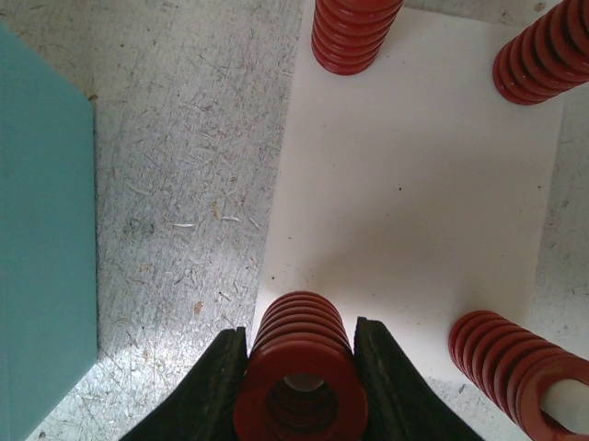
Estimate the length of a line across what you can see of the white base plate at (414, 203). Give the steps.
Actual span ≈ 12.9 cm
Opposite edges: (279, 169), (545, 214)
Span in pixels = √((545 - 279)² + (214 - 169)²) = 270 px
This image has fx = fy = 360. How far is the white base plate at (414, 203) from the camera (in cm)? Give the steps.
Depth = focal length × actual span / span in pixels = 360 × 12.9 / 270 = 17.2 cm
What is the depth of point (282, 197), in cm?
16.7
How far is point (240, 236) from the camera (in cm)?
16.8
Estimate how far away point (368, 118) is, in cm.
16.8
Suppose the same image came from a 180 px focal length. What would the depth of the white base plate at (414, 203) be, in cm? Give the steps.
Depth = focal length × actual span / span in pixels = 180 × 12.9 / 270 = 8.6 cm
